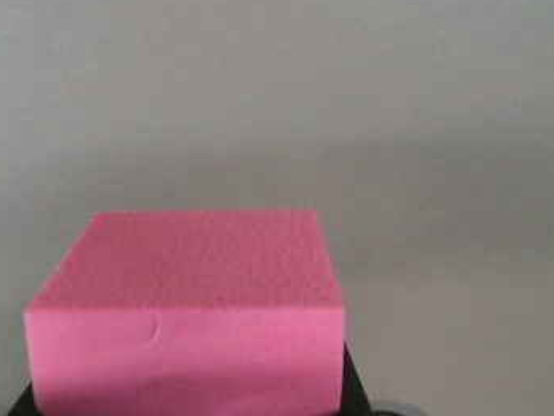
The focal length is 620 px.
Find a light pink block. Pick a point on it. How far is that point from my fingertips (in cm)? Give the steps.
Where the fingertips would meet: at (202, 362), depth ≈ 16.4 cm
Light pink block: at (183, 330), depth ≈ 11.9 cm
Ahead = object depth − fingertip depth = 11.9 − 16.4 = -4.5 cm
Right of the fingertips ≈ -0.1 cm
Down from the fingertips ≈ -2.3 cm
Straight-line distance = √(ahead² + right² + down²) = √((-4.5)² + (-0.1)² + (-2.3)²) = 5.1 cm
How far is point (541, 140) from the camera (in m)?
0.27
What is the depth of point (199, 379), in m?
0.12
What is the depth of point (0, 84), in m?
0.28
